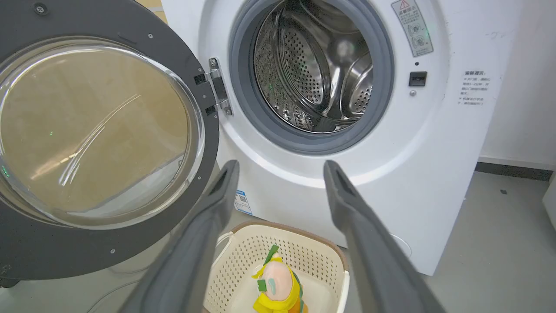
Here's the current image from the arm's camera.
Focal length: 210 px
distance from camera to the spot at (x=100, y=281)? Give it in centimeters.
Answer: 65.8 cm, roughly.
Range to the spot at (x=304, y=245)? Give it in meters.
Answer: Close to 0.525 m.
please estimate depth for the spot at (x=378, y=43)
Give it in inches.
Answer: About 12.4 in from the camera.
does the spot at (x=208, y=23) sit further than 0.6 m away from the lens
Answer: no
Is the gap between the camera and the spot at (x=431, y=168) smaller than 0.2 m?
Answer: no
